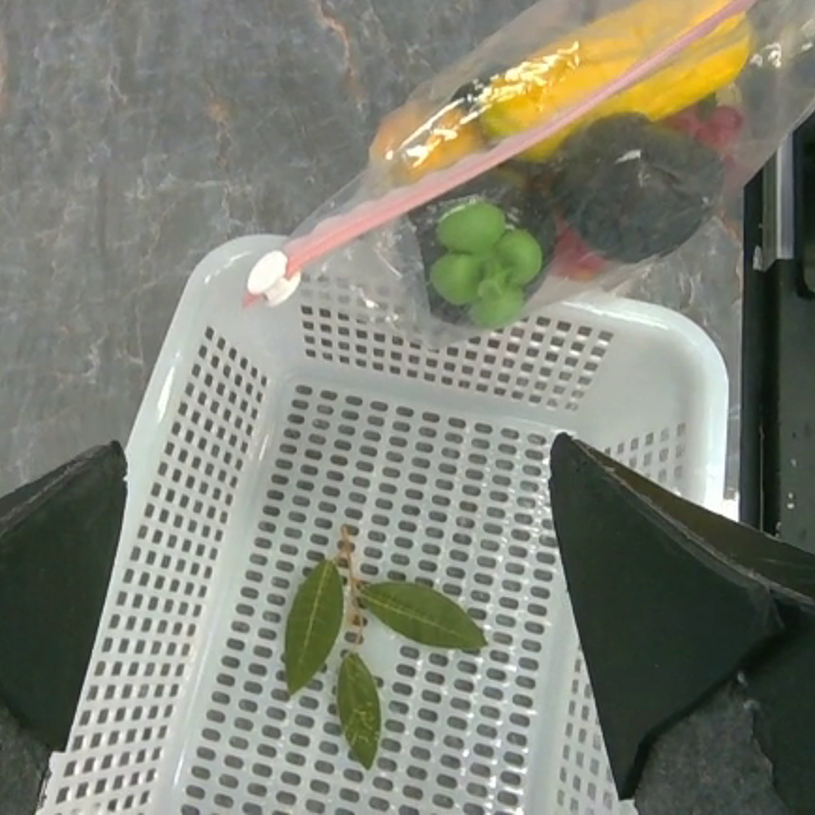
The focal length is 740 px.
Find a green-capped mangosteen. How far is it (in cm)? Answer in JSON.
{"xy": [639, 184], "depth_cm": 27.9}
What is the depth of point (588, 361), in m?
0.39
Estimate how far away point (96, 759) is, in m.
0.34
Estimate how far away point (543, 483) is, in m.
0.42
